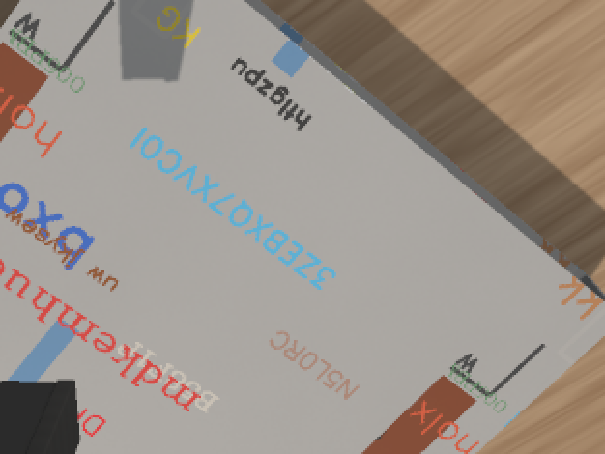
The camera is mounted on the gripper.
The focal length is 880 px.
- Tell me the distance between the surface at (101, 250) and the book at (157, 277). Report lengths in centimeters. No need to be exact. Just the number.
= 1
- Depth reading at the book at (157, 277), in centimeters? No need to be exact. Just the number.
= 16
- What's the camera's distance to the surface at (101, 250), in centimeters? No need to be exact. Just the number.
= 16
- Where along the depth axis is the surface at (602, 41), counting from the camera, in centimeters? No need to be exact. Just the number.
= 17
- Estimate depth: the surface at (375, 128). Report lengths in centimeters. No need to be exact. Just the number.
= 15
